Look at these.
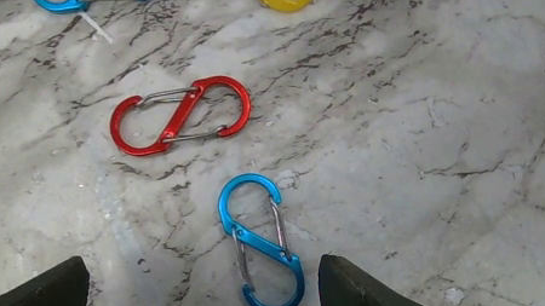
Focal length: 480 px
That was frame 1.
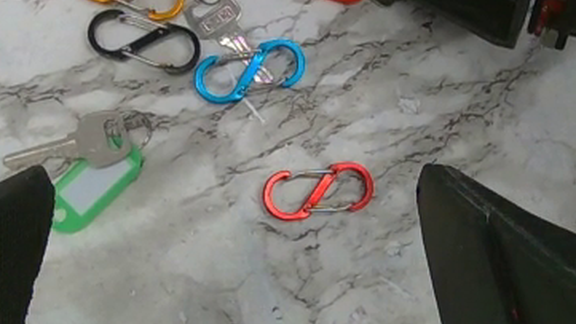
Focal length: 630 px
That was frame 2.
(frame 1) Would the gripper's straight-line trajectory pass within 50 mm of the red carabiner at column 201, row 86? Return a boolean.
True

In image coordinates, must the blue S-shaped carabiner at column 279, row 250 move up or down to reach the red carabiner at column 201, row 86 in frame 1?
Up.

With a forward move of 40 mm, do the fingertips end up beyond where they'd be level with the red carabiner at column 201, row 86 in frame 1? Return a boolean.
False

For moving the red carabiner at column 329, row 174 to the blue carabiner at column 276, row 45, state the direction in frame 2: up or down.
Up.

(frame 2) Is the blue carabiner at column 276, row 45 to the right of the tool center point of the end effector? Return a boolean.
True

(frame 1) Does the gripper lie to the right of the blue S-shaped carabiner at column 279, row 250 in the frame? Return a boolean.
False

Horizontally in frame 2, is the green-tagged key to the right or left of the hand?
Left.

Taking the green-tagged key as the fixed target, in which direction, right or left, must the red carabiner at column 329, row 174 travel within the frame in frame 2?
Left.

